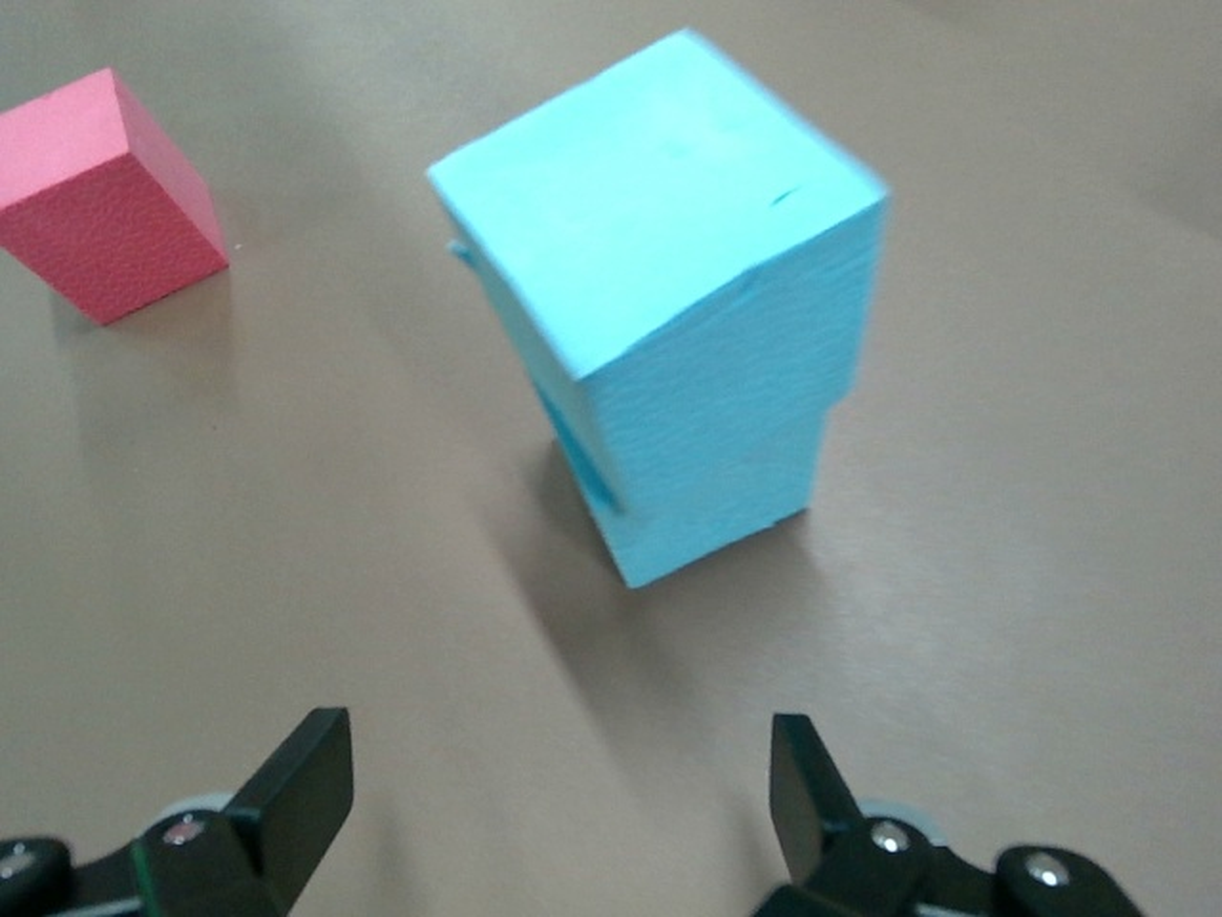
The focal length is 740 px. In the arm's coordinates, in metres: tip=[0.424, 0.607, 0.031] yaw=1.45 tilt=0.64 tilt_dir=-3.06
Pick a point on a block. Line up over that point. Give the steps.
Block: at (107, 214)
Where the gripper would land: (598, 754)
Offset right in the image: about -0.176 m
Offset up in the image: about 0.188 m
Image right, in the arm's axes = (cos(yaw), sin(yaw)) = (cos(1.45), sin(1.45)) = (0.121, 0.993)
Image up, in the arm's axes = (-sin(yaw), cos(yaw)) = (-0.993, 0.121)
Move = offset right * image right + offset up * image up = -0.176 * (0.121, 0.993) + 0.188 * (-0.993, 0.121) = (-0.208, -0.152) m
Goal = tip + move = (0.424, 0.607) + (-0.208, -0.152) = (0.216, 0.455) m
Distance to move = sqrt((-0.208)^2 + (-0.152)^2) = 0.258 m
Lined up already (within 0.02 m)? 0.258 >= 0.02, so no
